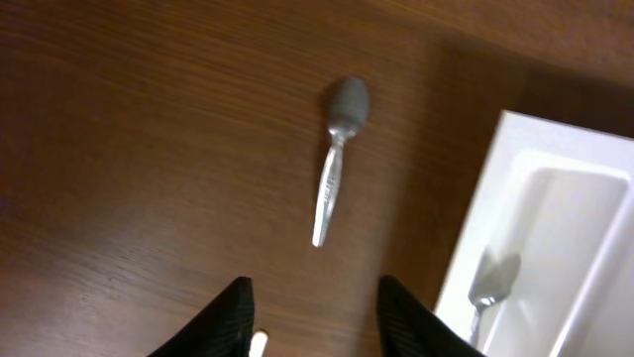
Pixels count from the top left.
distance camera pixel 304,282 26.7 cm.
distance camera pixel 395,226 25.6 cm.
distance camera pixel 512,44 22.5 cm.
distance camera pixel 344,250 26.1 cm.
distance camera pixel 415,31 22.3 cm.
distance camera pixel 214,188 24.9 cm.
